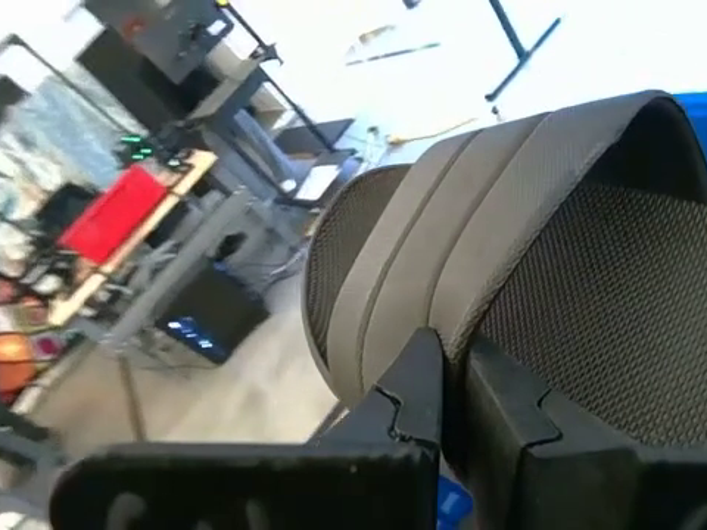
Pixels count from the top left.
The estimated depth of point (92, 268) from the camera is 2.65 metres.
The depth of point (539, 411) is 0.06 metres.
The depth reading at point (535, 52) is 2.88 metres.
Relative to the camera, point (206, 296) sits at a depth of 2.74 metres.
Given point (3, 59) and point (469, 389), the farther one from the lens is point (3, 59).
